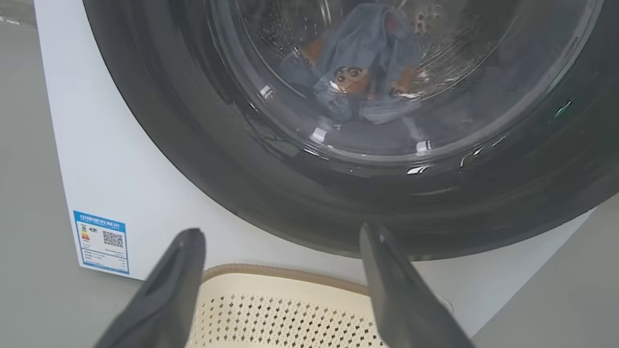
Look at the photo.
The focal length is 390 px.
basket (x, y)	(279, 318)
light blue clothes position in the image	(371, 59)
